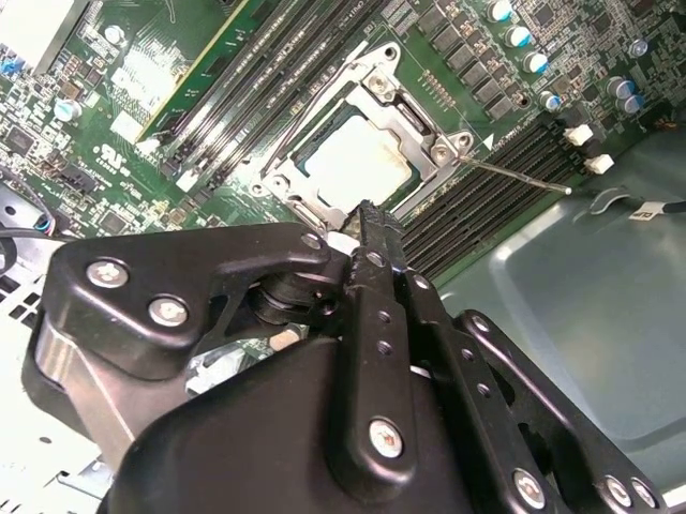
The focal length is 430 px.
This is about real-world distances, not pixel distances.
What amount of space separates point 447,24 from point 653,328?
149 mm

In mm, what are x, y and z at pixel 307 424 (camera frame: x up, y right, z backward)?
(-27, -5, -67)

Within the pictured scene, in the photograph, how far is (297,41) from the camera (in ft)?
0.616

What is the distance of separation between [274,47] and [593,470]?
0.620ft

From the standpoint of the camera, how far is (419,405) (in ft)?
0.265

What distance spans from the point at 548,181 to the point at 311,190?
123 mm

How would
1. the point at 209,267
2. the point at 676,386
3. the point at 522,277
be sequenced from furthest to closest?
the point at 522,277, the point at 676,386, the point at 209,267

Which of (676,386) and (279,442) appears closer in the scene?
(279,442)

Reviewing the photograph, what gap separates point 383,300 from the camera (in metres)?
0.099

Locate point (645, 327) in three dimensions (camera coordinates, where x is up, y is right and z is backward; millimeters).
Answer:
(-27, 114, -158)

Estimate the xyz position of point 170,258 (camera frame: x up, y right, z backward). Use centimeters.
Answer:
(-0.1, -3.3, -8.2)

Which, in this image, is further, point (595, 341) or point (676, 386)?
point (595, 341)

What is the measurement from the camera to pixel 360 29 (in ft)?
0.612

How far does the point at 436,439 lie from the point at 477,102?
0.173 meters

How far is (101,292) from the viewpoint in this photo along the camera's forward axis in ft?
0.220

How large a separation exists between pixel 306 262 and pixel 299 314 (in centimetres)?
1.5

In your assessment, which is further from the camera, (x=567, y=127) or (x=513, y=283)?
(x=513, y=283)

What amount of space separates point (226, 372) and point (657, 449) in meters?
0.266

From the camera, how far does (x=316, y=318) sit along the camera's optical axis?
113mm

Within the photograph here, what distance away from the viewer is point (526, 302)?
0.206 meters

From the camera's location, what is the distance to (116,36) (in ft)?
0.616

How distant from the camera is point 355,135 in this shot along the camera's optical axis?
0.669 ft

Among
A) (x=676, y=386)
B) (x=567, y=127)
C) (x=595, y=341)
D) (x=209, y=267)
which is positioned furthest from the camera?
(x=567, y=127)
